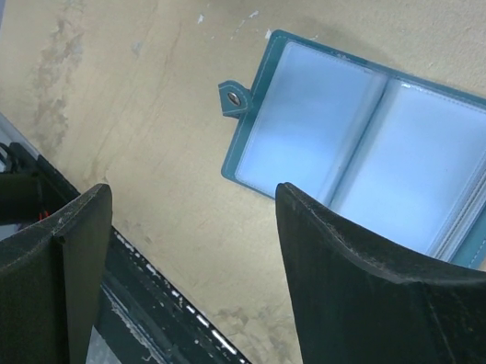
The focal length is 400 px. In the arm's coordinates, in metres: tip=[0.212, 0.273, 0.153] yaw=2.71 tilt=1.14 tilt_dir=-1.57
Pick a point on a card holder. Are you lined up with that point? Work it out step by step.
Card holder: pixel (408, 153)
Spot straight below the gripper: (339, 185)
Offset right in the picture ≈ 0.040 m
Offset up in the picture ≈ 0.017 m
Picture right, in the arm's axes = (cos(yaw), sin(yaw)) = (cos(2.71), sin(2.71)) = (-0.908, 0.418)
Picture up, in the arm's axes = (-sin(yaw), cos(yaw)) = (-0.418, -0.908)
Move = offset right × picture right + offset up × picture up = 0.040 × (-0.908, 0.418) + 0.017 × (-0.418, -0.908) = (-0.043, 0.001) m
Target = tip + move = (0.212, 0.273) + (-0.043, 0.001) = (0.169, 0.274) m
Length of the move = √((-0.043)² + 0.001²) = 0.043 m
Lined up (within 0.02 m)? 0.043 ≥ 0.02, so no
